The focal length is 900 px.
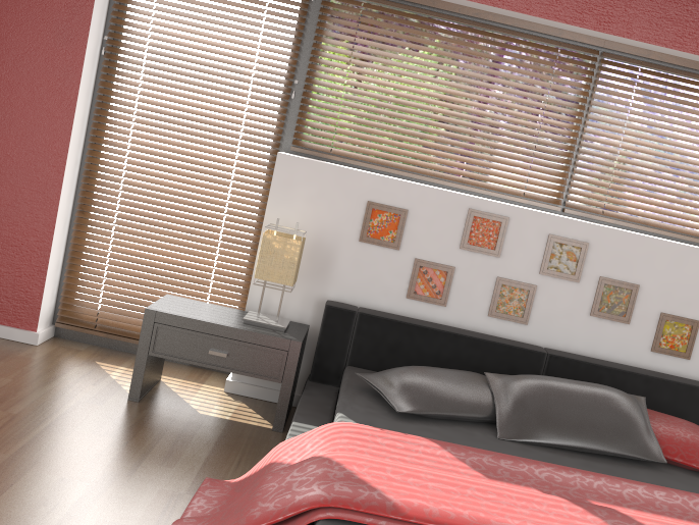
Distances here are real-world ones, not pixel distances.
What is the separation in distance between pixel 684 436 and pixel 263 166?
7.94 ft

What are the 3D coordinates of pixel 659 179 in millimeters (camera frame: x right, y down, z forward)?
(1611, -429, 4614)

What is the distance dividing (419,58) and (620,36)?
99 cm

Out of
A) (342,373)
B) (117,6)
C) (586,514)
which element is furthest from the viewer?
(117,6)

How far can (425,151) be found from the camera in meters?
4.58

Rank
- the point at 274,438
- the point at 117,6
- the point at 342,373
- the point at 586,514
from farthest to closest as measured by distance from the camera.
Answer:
the point at 117,6
the point at 342,373
the point at 274,438
the point at 586,514

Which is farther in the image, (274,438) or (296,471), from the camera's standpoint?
(274,438)

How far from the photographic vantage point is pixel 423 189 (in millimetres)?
4330

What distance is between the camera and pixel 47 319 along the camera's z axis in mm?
4715

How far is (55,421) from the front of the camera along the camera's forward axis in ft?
11.9

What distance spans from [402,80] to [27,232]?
6.57ft

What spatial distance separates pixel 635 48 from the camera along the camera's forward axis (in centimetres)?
446

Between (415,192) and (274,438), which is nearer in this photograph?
(274,438)

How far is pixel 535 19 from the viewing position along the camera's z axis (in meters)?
4.39

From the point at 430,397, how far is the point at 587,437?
653 mm

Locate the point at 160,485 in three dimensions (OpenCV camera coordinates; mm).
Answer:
(-666, 789, 3226)

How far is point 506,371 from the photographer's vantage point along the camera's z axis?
423cm

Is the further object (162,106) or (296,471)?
(162,106)

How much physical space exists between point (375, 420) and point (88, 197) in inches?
82.1

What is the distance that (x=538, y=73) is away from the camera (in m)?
4.53

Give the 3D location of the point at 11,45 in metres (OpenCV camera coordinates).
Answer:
(-1.61, -1.03, 4.43)

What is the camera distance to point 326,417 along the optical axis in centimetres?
378

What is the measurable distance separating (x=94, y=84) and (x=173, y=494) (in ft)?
7.69
